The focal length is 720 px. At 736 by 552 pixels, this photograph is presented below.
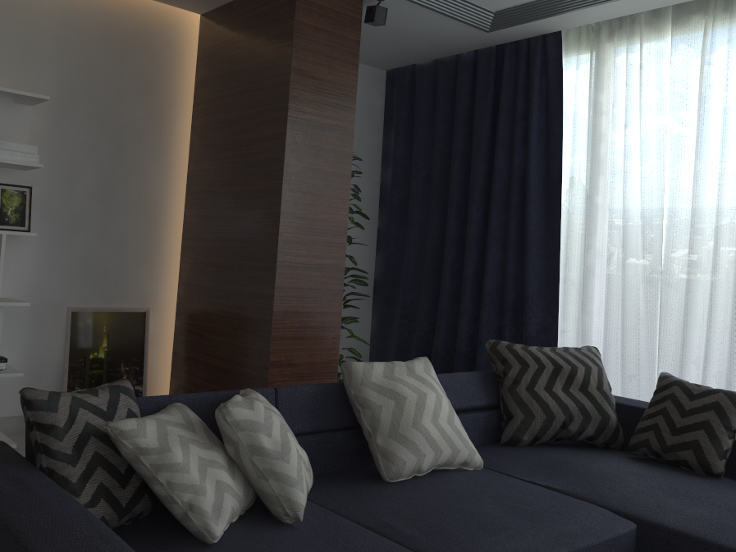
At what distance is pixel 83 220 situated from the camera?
416 centimetres

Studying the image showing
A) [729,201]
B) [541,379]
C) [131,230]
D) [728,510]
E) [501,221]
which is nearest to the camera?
[728,510]

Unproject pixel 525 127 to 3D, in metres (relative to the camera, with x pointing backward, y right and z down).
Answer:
(-4.59, 1.01, -0.95)

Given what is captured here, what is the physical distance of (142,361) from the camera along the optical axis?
4.44 meters

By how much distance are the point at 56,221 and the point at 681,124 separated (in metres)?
3.49

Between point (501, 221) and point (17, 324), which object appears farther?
point (501, 221)

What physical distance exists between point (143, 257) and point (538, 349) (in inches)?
95.9

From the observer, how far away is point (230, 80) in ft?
13.5

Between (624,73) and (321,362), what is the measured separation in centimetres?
240

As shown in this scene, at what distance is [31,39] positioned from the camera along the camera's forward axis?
389cm

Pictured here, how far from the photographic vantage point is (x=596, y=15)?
159 inches

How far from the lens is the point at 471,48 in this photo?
15.8ft

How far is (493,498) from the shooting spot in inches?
96.9

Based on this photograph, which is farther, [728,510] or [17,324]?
[17,324]

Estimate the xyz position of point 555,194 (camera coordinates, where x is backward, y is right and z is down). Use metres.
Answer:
(-4.38, 1.14, -0.49)

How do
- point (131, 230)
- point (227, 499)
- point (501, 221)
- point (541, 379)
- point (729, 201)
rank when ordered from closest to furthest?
point (227, 499) < point (541, 379) < point (729, 201) < point (131, 230) < point (501, 221)

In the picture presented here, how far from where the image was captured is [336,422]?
107 inches

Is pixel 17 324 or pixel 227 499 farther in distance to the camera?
pixel 17 324

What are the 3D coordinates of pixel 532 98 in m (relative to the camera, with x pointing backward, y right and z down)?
(-4.47, 1.03, -1.11)

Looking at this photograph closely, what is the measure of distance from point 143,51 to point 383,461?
3041 millimetres

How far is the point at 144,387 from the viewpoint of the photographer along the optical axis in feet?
14.5

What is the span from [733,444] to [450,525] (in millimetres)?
1504

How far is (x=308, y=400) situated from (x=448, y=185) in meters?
2.75
